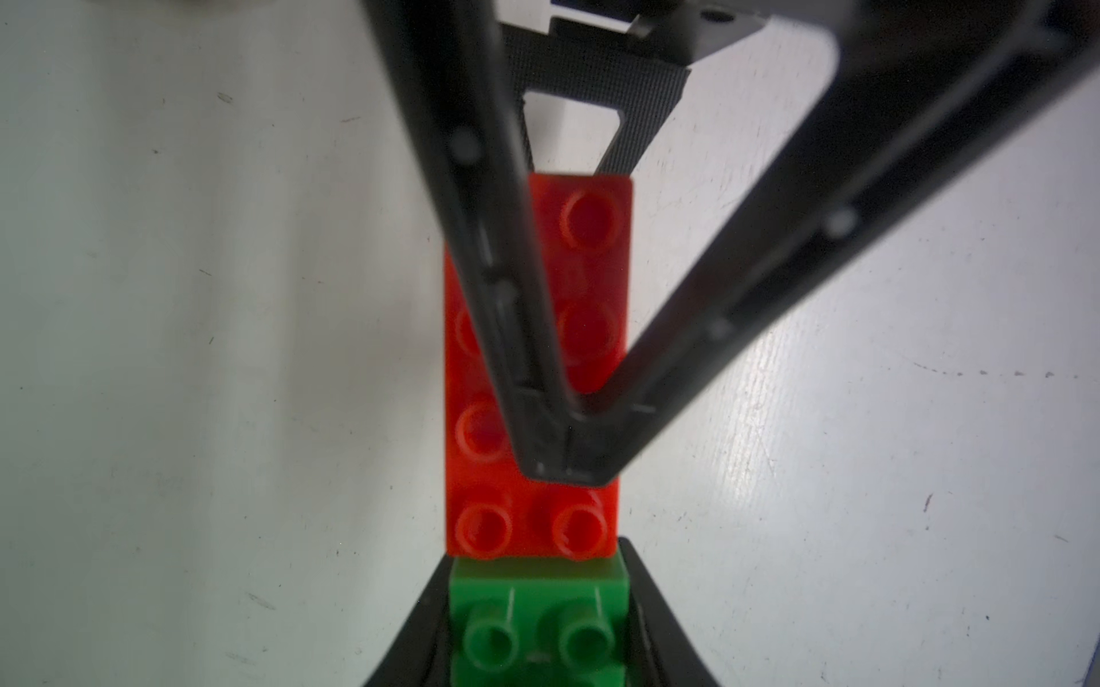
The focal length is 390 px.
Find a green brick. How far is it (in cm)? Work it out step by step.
Location: (536, 611)
Edge pixels: (451, 620), (625, 620)
Apparent size = 625 - 451 = 174 px
Actual size ~ 3.1 cm
Depth = focal length * actual size / apparent size = 390 * 3.1 / 174 = 6.9 cm
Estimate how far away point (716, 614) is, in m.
0.217
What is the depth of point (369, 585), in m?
0.216
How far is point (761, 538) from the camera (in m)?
0.212
